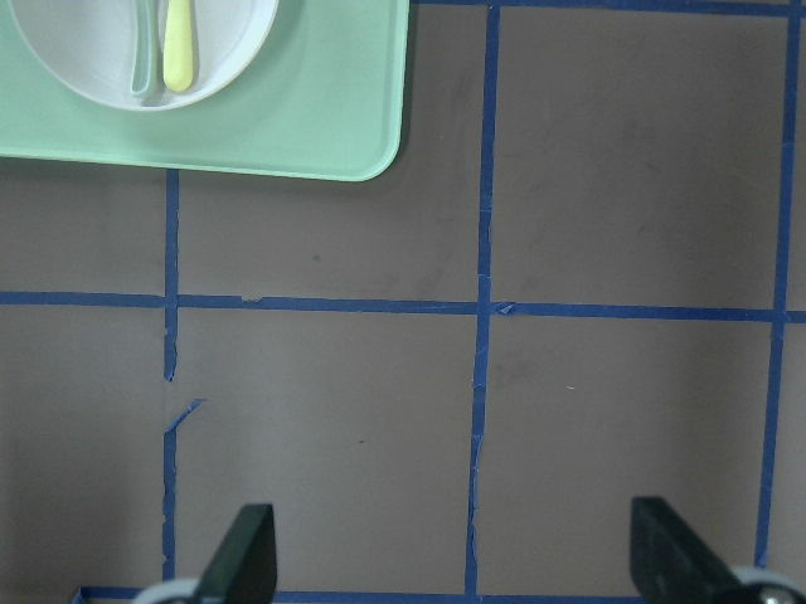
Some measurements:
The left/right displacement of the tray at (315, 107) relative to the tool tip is 84 mm left.
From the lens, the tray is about 447 mm away.
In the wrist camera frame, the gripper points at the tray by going up.
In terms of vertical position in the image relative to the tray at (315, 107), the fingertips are further down.
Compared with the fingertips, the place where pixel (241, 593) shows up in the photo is lower.
